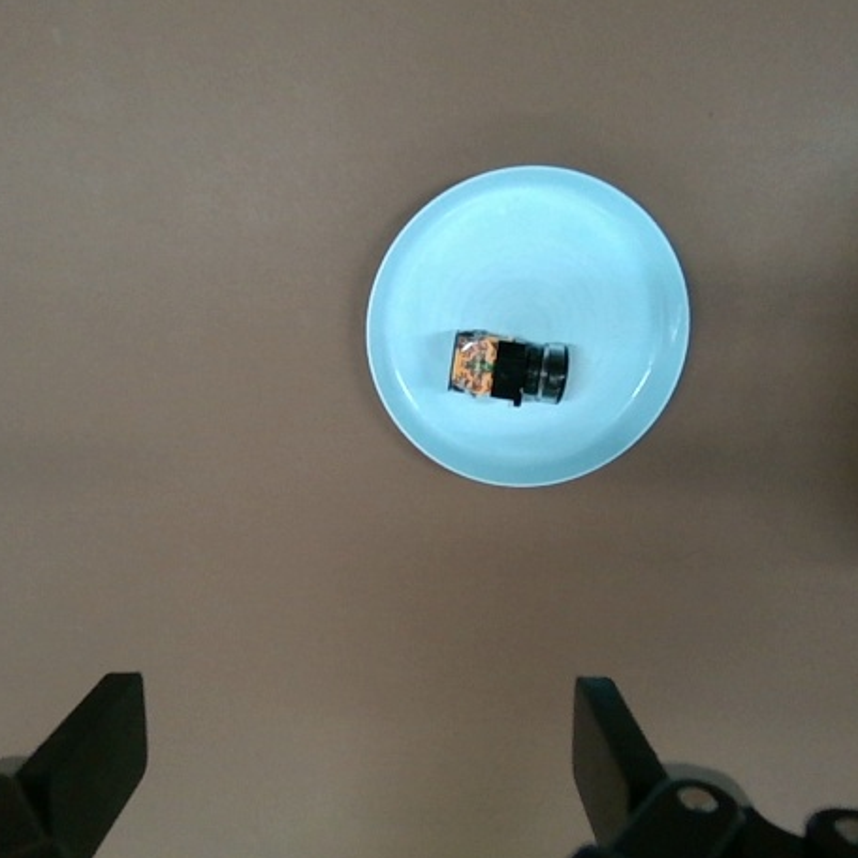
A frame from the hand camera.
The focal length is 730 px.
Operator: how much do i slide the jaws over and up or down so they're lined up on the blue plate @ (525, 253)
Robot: Slide 80 mm to the right and 148 mm up.
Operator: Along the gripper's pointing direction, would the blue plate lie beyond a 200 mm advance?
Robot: yes
